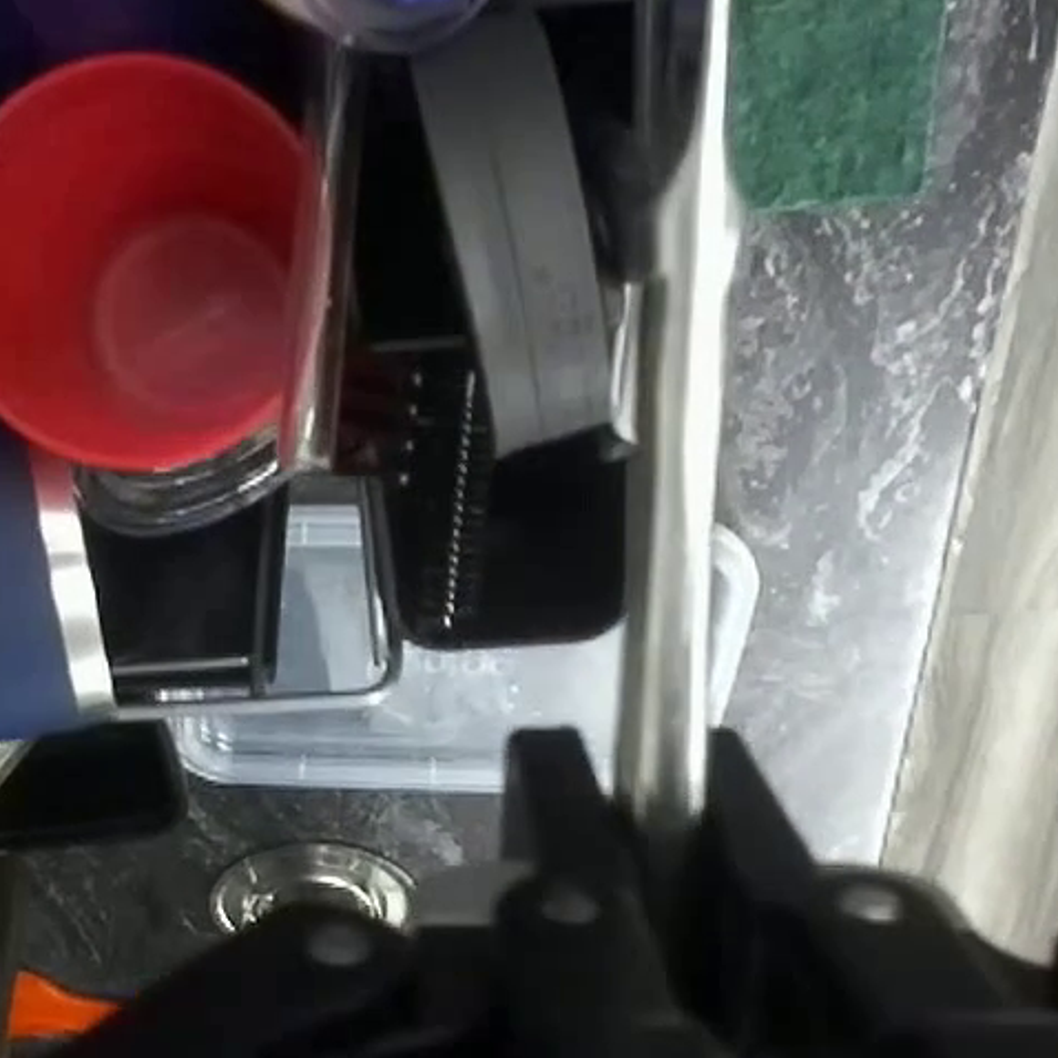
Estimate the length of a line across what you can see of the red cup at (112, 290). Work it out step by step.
Real size ≈ 7.9 cm
Opposite edges: (99, 466), (131, 53)
Size in pixels = sqrt((131 - 99)^2 + (466 - 53)^2) = 414 px
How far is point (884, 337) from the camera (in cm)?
52.9
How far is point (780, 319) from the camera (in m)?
0.527
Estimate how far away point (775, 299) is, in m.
0.521
